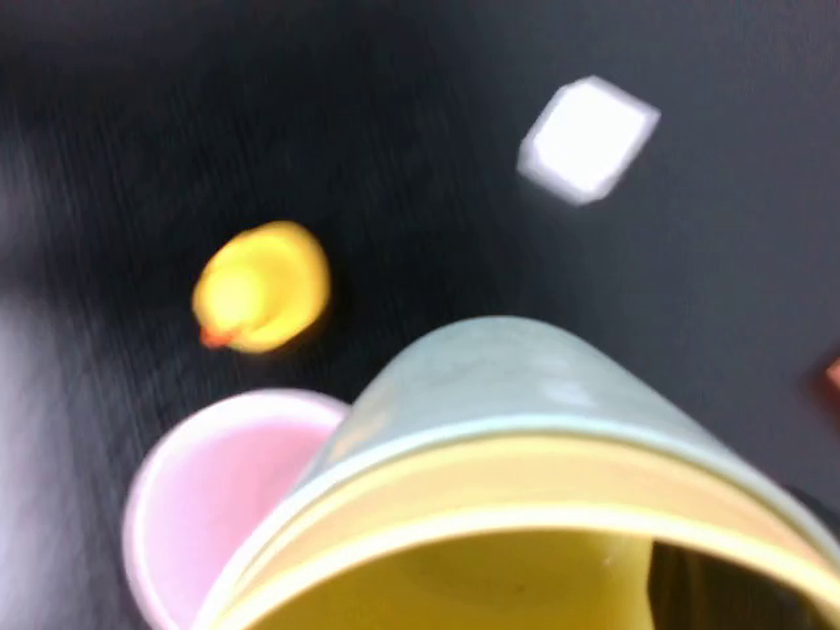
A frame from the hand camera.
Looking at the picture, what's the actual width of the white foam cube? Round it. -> 5 cm.
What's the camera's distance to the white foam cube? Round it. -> 38 cm.
